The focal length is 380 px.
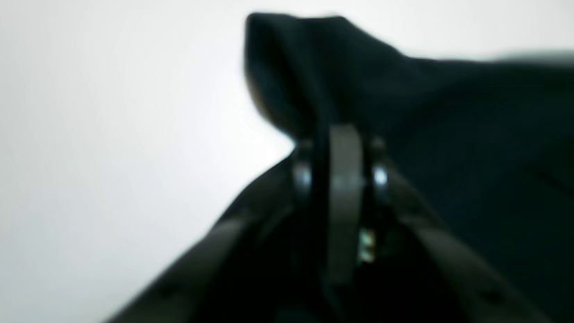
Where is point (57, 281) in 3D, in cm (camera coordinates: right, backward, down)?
(-7.2, -12.6, 3.8)

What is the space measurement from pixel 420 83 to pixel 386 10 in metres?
0.034

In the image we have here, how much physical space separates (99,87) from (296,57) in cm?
6.9

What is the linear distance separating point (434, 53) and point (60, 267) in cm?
15.3

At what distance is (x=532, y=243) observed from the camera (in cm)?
13.3

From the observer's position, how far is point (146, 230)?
0.129m

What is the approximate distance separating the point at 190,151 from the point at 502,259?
121 mm

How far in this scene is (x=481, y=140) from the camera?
0.138 meters

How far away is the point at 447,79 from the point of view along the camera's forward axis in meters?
0.142

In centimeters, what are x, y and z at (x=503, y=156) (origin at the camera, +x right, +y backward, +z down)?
(8.4, -13.8, -0.2)

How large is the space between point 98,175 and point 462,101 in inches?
5.24

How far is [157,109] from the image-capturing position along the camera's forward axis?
0.453 feet

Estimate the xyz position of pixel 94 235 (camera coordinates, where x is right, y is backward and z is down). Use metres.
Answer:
(-0.062, -0.129, 0.024)

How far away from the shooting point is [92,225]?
0.425 feet

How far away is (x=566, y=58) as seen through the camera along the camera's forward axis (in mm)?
147

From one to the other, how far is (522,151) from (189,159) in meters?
0.125

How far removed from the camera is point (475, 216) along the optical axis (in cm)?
13.3

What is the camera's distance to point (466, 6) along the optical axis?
152 millimetres
